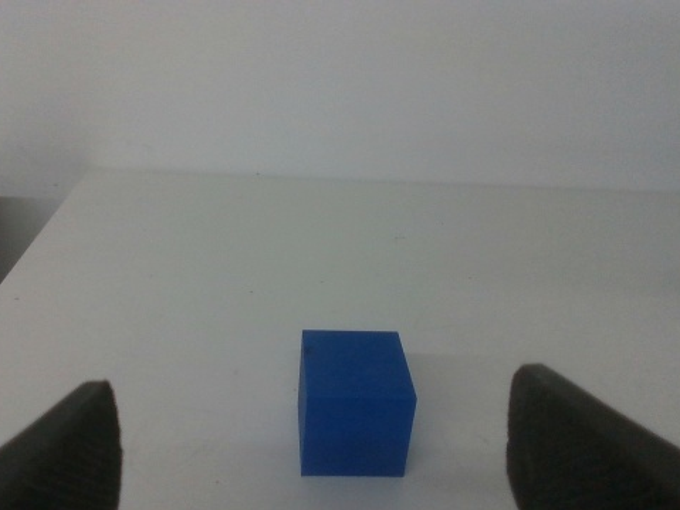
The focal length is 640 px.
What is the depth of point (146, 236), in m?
0.53
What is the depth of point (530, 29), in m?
0.57
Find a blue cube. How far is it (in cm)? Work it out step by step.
Position in the image: (357, 389)
Edge pixels: (357, 331), (357, 475)
Size in pixels = 475 - 331 = 144 px
Actual size ≈ 6.9 cm
Depth = focal length × actual size / size in pixels = 640 × 6.9 / 144 = 30.7 cm
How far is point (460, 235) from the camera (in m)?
0.55
